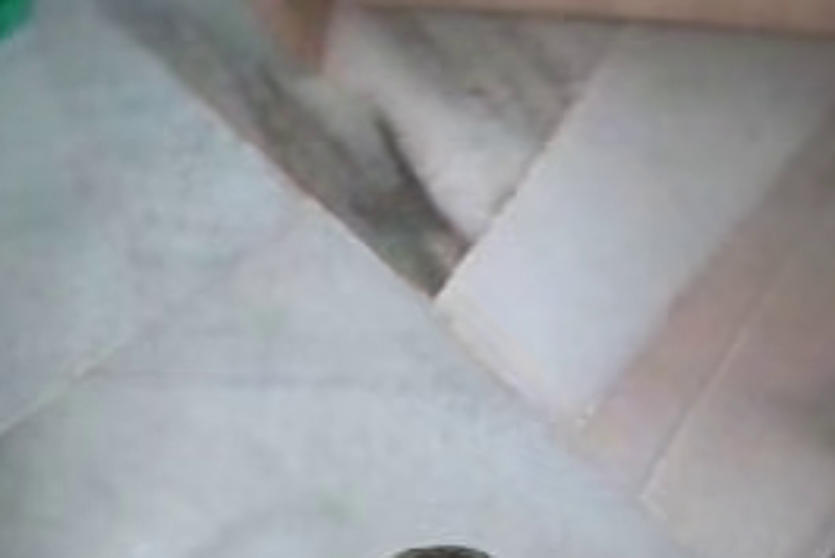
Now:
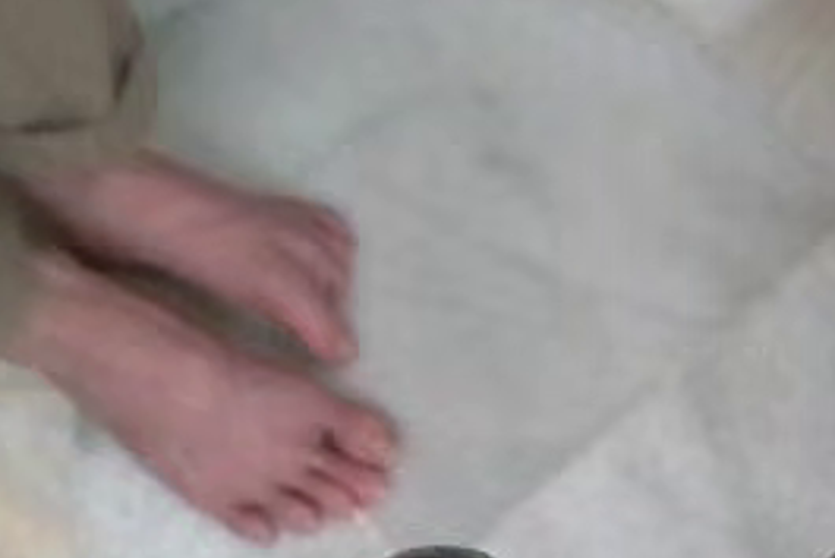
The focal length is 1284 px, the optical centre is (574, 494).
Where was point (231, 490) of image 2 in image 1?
out of view
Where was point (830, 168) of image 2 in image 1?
[703, 553]
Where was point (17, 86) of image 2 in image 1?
out of view
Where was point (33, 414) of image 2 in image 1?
out of view
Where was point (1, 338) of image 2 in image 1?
out of view
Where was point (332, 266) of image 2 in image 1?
out of view
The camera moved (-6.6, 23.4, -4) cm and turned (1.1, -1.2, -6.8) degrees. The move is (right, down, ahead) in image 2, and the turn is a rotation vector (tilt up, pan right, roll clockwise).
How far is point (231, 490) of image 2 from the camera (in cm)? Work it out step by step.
Match in image 1: out of view, so can't triangulate
Depth: about 67.8 cm
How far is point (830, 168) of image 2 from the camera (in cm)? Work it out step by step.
Match in image 1: (703, 553)
Lens distortion: small
With the camera's turn undone = (703, 553) rotated by (-1.1, 1.2, 6.8) degrees = (721, 594)
Disparity in y = 594 - 168 = 426 px
Pixels from centre = 594 - 494 = 100 px
Depth = (focal length * move down - pixels from centre * move ahead) / disparity = (1284 * 23.4 - 100 * (-4)) / 426 = (30045.6 - (-400)) / 426 = 30445.6 / 426 = 71.5 cm
